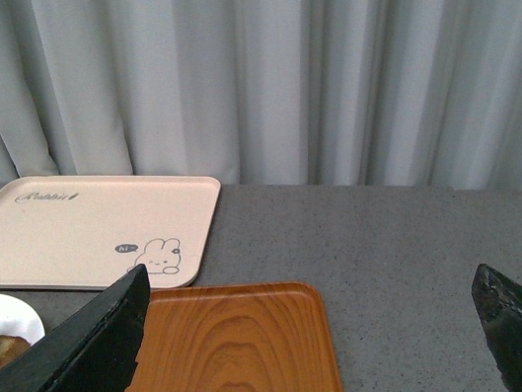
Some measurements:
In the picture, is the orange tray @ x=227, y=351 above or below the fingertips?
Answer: below
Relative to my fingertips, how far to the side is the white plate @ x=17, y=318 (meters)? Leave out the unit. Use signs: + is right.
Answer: -0.279
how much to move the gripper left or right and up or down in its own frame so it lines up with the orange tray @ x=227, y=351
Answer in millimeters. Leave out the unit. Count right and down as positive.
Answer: (-54, 283)
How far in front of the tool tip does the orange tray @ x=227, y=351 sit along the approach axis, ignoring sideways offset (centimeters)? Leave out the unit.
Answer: 19.0
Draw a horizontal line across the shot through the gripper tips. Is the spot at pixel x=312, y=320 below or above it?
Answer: below
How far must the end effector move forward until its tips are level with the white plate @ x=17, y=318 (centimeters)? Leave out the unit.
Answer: 21.2
